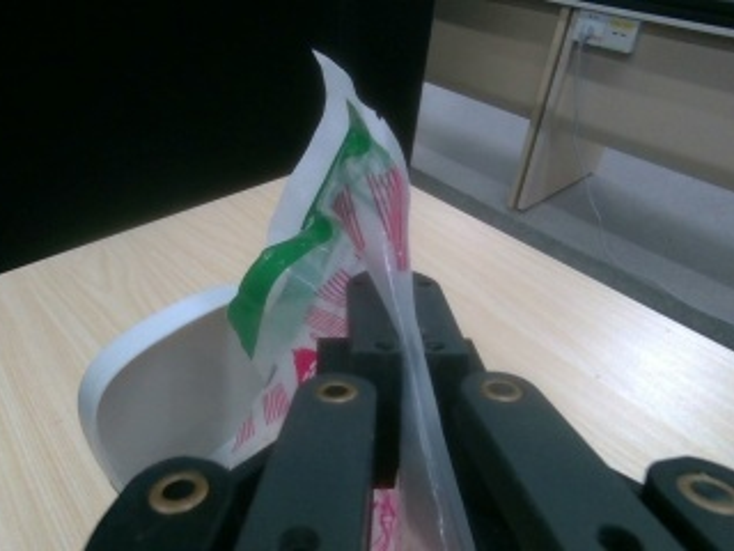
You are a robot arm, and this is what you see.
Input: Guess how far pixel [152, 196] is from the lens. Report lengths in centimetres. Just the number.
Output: 86.8
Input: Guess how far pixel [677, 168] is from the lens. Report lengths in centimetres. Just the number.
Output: 147.6
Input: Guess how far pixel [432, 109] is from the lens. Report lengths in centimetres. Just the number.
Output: 264.3
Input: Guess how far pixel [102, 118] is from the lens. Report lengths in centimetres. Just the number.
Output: 74.0
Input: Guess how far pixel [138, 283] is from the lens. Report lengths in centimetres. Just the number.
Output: 42.6
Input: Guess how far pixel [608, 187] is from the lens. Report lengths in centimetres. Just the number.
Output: 209.8
